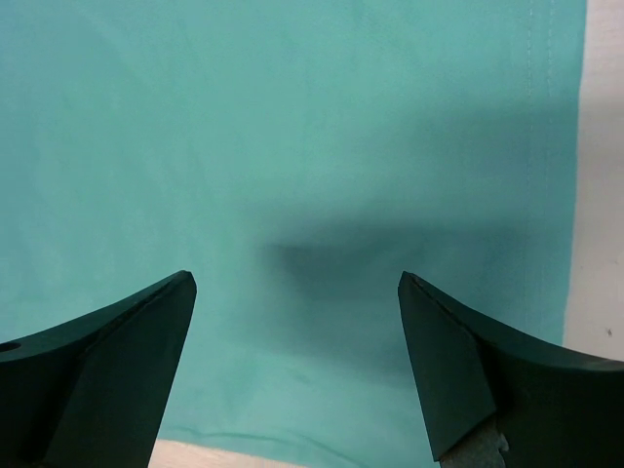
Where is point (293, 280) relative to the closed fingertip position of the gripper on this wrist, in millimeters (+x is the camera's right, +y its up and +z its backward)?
(-4, -6, -60)

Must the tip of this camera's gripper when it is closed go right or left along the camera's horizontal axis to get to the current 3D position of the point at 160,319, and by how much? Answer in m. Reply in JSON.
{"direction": "left", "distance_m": 0.040}

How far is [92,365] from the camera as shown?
81 mm

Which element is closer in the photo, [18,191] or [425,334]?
[425,334]

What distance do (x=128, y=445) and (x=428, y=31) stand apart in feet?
0.579

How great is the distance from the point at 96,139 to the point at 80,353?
0.183 m

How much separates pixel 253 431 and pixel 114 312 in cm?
19.2

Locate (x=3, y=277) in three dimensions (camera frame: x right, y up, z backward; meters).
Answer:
(-0.235, -0.028, -0.287)

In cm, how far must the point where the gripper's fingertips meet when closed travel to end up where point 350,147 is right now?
7.0

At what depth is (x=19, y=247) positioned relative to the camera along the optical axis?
270 mm

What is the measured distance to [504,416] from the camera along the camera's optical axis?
7.0cm

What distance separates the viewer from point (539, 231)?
0.164 metres

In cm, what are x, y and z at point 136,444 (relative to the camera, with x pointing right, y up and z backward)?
(-4.7, -5.5, -10.2)

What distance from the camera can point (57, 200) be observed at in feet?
0.803

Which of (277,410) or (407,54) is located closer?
(407,54)

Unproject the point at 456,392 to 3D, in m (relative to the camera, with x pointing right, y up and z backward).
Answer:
(0.035, -0.037, -0.093)

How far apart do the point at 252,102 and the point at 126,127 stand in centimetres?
7.9

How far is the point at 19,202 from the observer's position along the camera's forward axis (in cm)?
25.6

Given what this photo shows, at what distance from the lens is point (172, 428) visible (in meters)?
0.281

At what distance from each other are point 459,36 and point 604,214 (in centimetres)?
9.4

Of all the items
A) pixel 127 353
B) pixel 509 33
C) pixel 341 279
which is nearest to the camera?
pixel 127 353

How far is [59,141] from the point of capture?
0.753 ft

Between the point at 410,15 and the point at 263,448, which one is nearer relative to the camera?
the point at 410,15

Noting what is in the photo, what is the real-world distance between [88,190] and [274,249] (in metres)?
0.126

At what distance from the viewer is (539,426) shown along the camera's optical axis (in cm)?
6.1

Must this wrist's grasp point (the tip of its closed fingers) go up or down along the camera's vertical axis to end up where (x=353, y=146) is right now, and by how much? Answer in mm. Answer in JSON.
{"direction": "up", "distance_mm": 60}

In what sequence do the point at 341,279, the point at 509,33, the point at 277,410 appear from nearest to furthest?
the point at 509,33 → the point at 341,279 → the point at 277,410
